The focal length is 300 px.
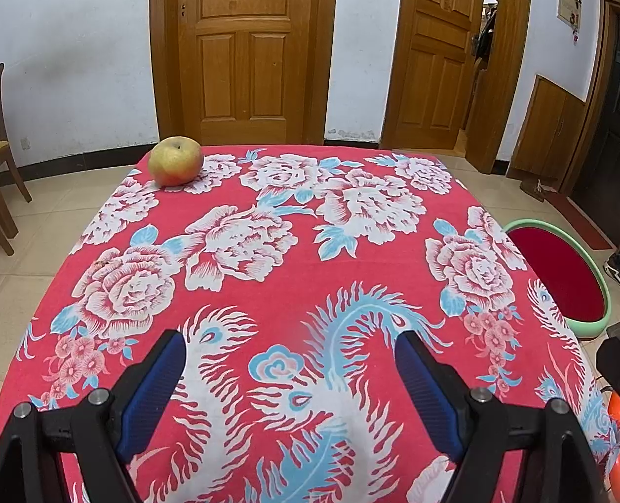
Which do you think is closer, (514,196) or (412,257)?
(412,257)

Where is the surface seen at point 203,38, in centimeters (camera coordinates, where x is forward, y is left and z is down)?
(137.5, 60.3, -125.5)

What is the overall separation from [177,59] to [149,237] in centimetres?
169.3

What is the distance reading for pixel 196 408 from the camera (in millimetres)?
170

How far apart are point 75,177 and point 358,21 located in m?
1.952

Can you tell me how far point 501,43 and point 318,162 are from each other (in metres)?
2.095

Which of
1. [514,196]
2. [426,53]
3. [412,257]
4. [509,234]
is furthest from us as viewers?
[514,196]

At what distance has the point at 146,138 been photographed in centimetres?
154.5

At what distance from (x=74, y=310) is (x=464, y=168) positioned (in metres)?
2.347

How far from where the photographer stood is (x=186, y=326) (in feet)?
0.714

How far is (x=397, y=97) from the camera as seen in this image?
1.585 metres

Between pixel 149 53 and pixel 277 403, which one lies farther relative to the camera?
pixel 149 53

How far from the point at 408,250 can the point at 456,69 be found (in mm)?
2227

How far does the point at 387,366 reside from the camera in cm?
20.8

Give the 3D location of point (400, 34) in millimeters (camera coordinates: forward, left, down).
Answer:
(1317, -519, -1203)

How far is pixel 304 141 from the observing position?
1.808m

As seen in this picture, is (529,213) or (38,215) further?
(529,213)

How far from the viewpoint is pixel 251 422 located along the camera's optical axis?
0.169 metres

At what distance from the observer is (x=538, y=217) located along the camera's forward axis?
5.239ft

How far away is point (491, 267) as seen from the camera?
306mm

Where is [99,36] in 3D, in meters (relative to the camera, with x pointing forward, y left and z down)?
(1.053, 1.146, -1.206)

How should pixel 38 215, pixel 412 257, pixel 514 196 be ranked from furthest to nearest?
pixel 514 196, pixel 38 215, pixel 412 257

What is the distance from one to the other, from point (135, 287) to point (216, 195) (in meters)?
0.170
